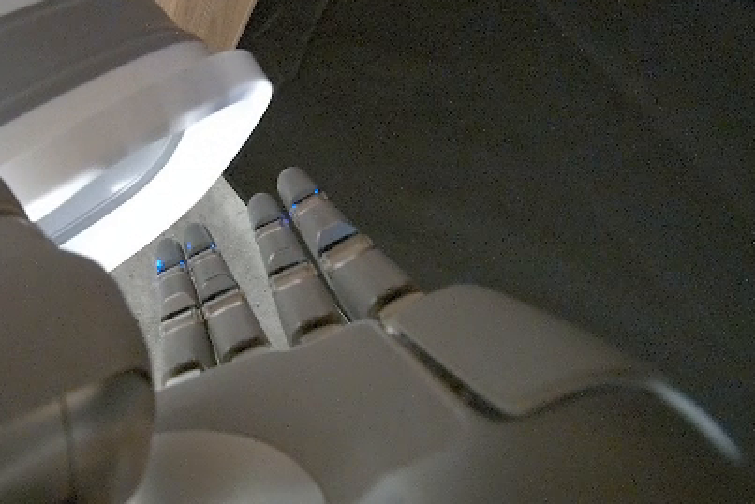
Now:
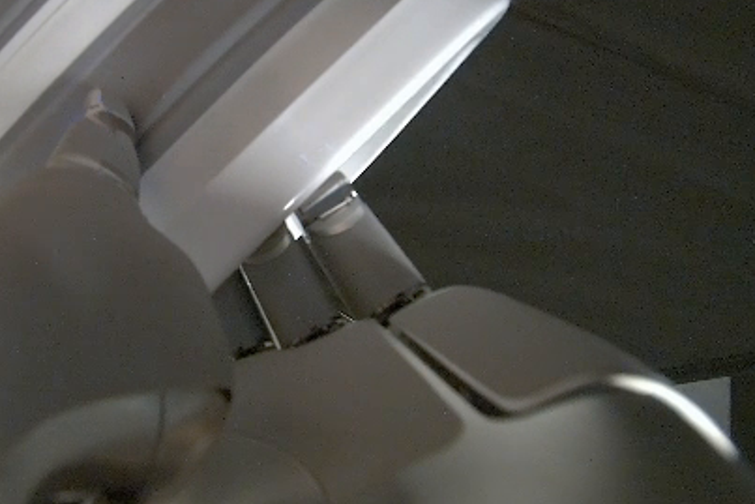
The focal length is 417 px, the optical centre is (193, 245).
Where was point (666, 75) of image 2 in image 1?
out of view
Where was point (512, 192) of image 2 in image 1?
[604, 261]
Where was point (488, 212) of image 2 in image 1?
[557, 271]
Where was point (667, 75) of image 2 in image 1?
out of view
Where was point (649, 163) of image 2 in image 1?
out of view
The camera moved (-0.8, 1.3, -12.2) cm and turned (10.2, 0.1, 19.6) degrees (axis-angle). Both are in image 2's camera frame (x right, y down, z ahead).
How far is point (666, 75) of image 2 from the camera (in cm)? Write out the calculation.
Same point in image 1: out of view, so can't triangulate
Depth by eye ≈ 39.0 cm
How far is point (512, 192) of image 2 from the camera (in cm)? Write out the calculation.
Same point in image 1: (604, 261)
Lens distortion: small
With the camera's turn undone = (604, 261) rotated by (-10.2, -0.1, -19.6) degrees = (594, 196)
Disparity in x = 594 − 512 = 82 px
Pixels from centre = 594 − 193 = 401 px
Depth = (focal length × move right − pixels from centre × move ahead) ÷ disparity = (417 × (-0.8) − 401 × (-12.2)) ÷ 82 = (-333.6 − (-4892.2)) ÷ 82 = 4558.6 ÷ 82 = 55.6 cm
